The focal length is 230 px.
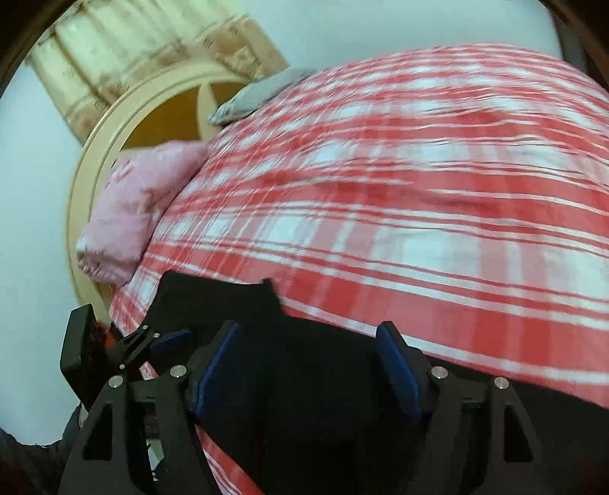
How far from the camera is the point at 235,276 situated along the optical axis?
0.896 feet

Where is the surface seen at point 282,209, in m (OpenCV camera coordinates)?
(-0.032, -0.070, 0.306)

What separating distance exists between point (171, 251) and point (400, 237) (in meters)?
0.438

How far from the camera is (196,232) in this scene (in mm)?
413

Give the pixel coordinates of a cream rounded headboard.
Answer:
[114,126]

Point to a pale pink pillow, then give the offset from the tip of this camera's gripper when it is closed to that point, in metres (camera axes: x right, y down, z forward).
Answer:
(133,206), offset (-0.487, -0.193, 0.382)

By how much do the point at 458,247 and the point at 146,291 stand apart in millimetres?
538

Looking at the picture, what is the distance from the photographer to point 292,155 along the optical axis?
399 mm

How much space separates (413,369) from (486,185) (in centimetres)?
21.7

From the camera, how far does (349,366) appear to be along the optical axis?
14.8cm

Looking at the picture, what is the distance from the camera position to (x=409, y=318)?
0.520 ft

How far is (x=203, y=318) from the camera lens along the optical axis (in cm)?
23.9

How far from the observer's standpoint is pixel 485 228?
0.160 metres

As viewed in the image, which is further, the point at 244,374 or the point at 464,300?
the point at 244,374

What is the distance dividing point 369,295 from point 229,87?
145.0 cm

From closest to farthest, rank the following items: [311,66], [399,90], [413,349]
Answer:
[413,349] → [399,90] → [311,66]

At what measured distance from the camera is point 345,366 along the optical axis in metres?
0.149

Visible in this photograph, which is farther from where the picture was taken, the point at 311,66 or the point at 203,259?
the point at 311,66

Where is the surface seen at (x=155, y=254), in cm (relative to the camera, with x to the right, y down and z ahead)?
(-36.4, -1.8, 47.9)
